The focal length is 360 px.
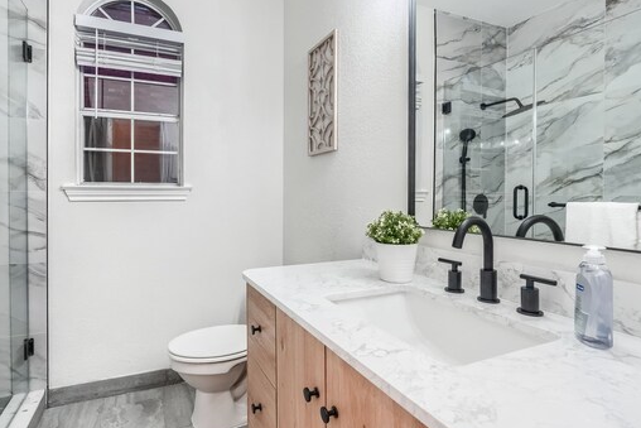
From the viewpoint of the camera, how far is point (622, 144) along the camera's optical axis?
82 cm

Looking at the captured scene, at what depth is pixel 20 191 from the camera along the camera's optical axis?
1.73 m

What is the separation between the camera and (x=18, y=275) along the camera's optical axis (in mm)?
1732

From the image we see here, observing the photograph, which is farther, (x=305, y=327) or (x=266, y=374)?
(x=266, y=374)

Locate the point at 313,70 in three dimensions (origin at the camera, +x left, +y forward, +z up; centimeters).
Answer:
(5, 202, 83)

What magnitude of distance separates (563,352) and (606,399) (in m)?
0.17

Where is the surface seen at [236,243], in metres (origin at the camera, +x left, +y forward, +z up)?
(0.57, 2.34, -0.19)

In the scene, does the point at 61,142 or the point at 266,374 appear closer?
the point at 266,374

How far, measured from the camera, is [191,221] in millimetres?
2190

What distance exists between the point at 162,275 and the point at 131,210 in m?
0.44

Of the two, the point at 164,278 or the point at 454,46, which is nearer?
the point at 454,46

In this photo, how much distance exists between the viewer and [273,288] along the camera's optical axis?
111 centimetres

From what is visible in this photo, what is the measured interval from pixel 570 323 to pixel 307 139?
1567 mm

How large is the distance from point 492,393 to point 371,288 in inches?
23.7

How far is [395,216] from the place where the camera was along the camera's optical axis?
1.26 m

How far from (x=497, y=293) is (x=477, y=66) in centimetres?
69

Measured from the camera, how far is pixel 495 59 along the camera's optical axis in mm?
1089

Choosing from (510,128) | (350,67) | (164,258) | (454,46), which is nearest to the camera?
(510,128)

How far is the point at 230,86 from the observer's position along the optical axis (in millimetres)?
2272

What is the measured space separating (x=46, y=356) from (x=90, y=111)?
1.38m

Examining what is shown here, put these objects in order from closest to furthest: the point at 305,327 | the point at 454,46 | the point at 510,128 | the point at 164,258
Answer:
1. the point at 305,327
2. the point at 510,128
3. the point at 454,46
4. the point at 164,258

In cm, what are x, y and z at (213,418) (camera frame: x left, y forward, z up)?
(53, 175, -101)

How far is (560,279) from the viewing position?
36.6 inches
